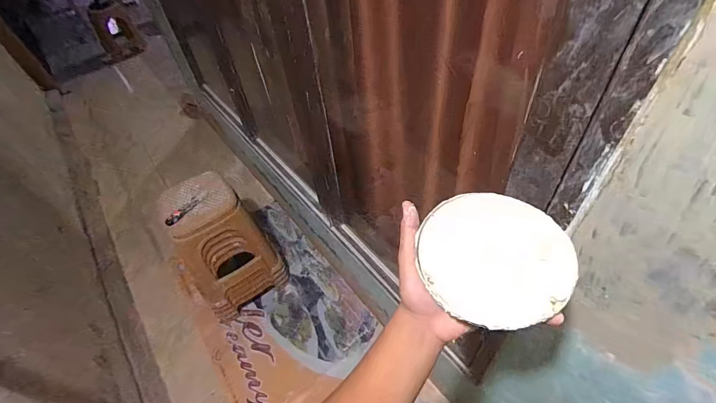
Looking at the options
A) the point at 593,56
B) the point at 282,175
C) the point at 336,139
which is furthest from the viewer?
the point at 282,175

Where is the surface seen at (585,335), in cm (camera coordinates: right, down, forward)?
(36.6, 21.6, 57.0)

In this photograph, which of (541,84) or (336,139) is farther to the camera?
(336,139)

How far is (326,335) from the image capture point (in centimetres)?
153.8

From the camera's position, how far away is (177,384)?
4.683 feet

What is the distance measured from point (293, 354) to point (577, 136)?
4.652 ft

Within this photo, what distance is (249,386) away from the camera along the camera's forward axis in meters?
1.433

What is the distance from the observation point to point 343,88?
3.666ft

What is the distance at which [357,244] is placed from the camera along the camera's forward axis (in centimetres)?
142.2

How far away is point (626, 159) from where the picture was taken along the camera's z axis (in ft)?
1.257

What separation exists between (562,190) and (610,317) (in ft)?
0.683

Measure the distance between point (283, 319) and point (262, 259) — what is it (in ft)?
1.012

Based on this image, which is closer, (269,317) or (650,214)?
(650,214)

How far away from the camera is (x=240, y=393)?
4.639 ft

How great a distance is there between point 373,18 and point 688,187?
800 millimetres

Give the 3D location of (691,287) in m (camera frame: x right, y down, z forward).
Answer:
(0.373, 0.096, 0.396)

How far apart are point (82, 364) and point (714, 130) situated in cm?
163.8

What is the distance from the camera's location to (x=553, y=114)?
43.2 centimetres

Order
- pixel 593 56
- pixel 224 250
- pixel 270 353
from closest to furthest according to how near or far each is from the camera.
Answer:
pixel 593 56, pixel 224 250, pixel 270 353

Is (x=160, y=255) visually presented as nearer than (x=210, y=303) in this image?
No

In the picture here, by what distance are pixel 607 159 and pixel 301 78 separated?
2.872 feet

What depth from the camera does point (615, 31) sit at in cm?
33.9

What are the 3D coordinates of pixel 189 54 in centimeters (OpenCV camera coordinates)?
(-103.9, -91.0, 218.9)
